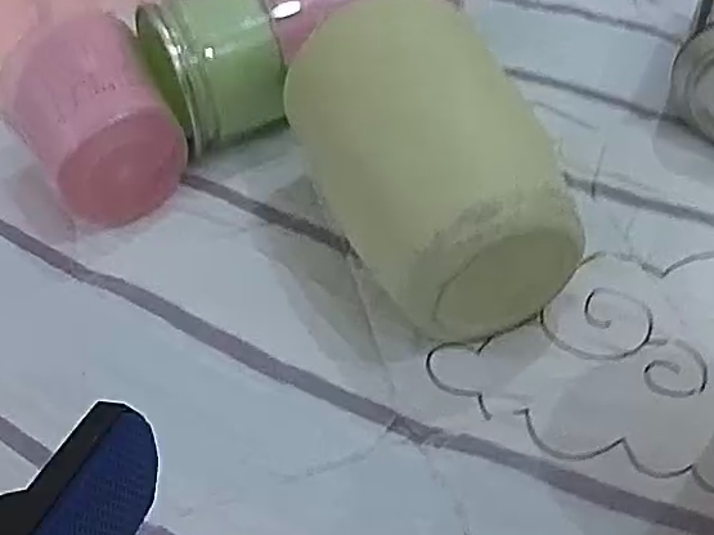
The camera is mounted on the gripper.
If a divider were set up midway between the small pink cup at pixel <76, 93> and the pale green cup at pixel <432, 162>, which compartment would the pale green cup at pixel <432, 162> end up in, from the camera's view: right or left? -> right
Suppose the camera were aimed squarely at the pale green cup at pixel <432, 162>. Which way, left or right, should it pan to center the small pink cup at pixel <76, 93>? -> left
